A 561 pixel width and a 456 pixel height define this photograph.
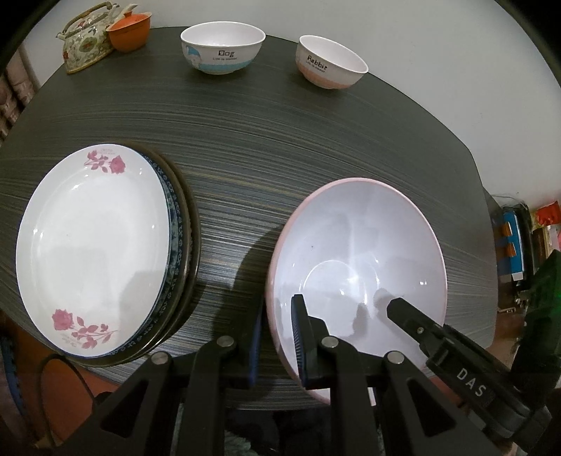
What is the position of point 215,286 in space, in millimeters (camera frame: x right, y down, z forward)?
(-51, 38, 173)

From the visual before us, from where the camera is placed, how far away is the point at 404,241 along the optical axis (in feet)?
0.573

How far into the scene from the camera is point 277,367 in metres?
0.167

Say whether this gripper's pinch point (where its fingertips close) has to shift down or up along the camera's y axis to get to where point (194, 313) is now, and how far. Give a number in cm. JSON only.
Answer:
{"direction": "down", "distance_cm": 2.6}

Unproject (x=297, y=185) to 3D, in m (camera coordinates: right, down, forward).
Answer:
(0.021, -0.056, 0.217)

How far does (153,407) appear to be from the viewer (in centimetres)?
4.1

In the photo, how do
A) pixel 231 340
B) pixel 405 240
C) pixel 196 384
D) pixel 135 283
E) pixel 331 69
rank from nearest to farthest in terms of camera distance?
pixel 196 384, pixel 231 340, pixel 135 283, pixel 405 240, pixel 331 69

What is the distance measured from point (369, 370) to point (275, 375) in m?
0.129

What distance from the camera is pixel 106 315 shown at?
127 millimetres

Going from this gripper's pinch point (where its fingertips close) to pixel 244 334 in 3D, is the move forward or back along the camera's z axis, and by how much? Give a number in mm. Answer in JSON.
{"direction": "back", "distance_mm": 47}

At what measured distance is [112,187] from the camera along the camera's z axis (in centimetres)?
14.3

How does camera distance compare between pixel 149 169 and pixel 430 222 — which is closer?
pixel 149 169

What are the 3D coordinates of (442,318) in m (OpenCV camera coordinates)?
(0.146, 0.069, 0.141)

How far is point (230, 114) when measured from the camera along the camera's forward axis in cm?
21.9

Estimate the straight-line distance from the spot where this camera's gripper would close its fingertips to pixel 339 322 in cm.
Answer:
8.5

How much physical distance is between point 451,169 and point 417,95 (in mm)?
219

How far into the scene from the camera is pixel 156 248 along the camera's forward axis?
145 mm

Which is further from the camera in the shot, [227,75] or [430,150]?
[430,150]

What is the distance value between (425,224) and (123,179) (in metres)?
0.262

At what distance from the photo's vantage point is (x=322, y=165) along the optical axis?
0.234 m

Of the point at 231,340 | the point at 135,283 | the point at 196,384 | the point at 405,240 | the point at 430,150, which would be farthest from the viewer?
the point at 430,150

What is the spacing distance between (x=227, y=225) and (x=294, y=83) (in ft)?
0.808

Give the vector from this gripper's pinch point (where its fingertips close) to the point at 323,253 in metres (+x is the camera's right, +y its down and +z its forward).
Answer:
(0.041, -0.023, 0.054)

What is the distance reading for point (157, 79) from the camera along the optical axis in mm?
209

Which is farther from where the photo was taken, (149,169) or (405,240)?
(405,240)

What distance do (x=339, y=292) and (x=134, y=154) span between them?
213 mm
